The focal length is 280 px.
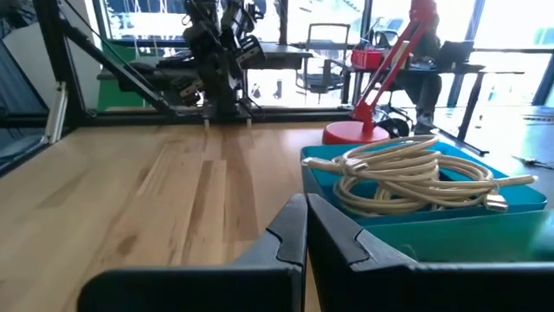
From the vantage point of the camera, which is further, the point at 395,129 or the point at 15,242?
the point at 395,129

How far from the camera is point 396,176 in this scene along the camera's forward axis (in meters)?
0.327

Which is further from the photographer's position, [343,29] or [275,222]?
[343,29]

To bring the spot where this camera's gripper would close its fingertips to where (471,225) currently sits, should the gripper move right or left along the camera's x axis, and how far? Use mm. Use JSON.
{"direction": "right", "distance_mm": 179}

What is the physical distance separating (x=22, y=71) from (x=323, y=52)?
10.276ft

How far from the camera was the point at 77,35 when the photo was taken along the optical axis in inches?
23.87

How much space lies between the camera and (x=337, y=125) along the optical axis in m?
0.663

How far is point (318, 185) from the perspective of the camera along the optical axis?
0.339 m

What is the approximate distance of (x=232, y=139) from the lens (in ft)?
2.082

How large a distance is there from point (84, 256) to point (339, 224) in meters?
0.342

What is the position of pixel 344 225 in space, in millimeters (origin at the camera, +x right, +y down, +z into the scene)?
(17, 19, 77)

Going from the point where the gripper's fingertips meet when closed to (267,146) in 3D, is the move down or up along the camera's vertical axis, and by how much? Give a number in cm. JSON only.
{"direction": "up", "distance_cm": 3.8}

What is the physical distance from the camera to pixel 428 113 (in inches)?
118.45

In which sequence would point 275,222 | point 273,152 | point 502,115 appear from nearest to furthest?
point 275,222, point 273,152, point 502,115

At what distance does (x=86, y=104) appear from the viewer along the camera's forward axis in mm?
687

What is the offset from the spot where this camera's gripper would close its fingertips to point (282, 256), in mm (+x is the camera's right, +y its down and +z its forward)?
(-11, 3, -48)

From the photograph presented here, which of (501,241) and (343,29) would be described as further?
(343,29)

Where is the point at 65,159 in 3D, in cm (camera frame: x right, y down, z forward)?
(-40.6, 0.7, 51.8)

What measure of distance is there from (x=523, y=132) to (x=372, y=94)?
152.36 inches

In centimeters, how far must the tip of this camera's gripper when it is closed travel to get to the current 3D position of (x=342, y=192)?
27.4

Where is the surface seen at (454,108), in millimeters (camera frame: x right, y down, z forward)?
(2372, -654, 3852)

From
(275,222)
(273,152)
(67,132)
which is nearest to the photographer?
(275,222)

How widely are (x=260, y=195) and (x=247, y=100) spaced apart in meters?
0.404

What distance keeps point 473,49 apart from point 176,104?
9.229 feet

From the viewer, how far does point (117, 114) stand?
0.718 m

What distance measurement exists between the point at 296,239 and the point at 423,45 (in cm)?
306.8

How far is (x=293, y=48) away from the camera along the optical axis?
4.010ft
